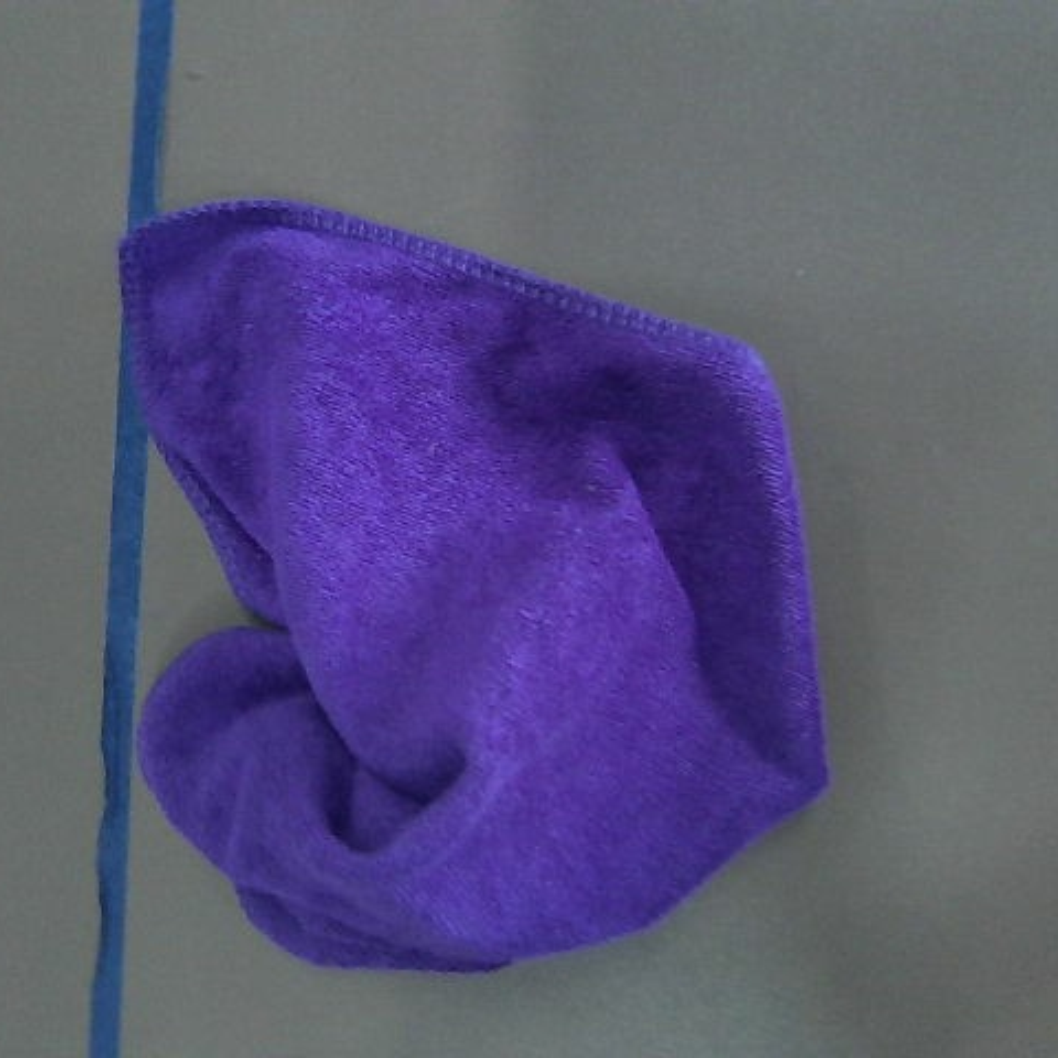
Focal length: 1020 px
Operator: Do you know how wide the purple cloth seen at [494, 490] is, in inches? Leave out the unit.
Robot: 5.8
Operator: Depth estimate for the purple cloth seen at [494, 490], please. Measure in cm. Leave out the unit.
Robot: 25.0
